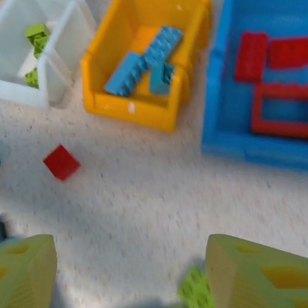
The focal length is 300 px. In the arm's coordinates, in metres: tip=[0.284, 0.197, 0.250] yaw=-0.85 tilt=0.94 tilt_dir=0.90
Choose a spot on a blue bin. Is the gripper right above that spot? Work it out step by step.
Blue bin: at (276, 148)
Where the gripper would land: (184, 273)
Error right in the picture ≈ 0.096 m
Error up in the picture ≈ 0.103 m
Picture right, in the arm's axes = (cos(yaw), sin(yaw)) = (cos(-0.85), sin(-0.85)) = (0.660, -0.751)
Picture up, in the arm's axes = (-sin(yaw), cos(yaw)) = (0.751, 0.660)
Move = error right * picture right + error up * picture up = 0.096 * (0.660, -0.751) + 0.103 * (0.751, 0.660) = (0.141, -0.004) m
Target = tip + move = (0.284, 0.197) + (0.141, -0.004) = (0.425, 0.193) m
Distance to move = sqrt(0.141^2 + (-0.004)^2) = 0.141 m
Lined up (within 0.02 m)? 0.141 >= 0.02, so no
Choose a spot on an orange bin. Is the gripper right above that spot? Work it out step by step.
Orange bin: at (132, 111)
Where the gripper would land: (184, 273)
Error right in the picture ≈ -0.043 m
Error up in the picture ≈ 0.175 m
Picture right, in the arm's axes = (cos(yaw), sin(yaw)) = (cos(-0.85), sin(-0.85)) = (0.660, -0.751)
Picture up, in the arm's axes = (-sin(yaw), cos(yaw)) = (0.751, 0.660)
Move = error right * picture right + error up * picture up = -0.043 * (0.660, -0.751) + 0.175 * (0.751, 0.660) = (0.103, 0.148) m
Target = tip + move = (0.284, 0.197) + (0.103, 0.148) = (0.387, 0.345) m
Distance to move = sqrt(0.103^2 + 0.148^2) = 0.180 m
Lined up (within 0.02 m)? 0.180 >= 0.02, so no
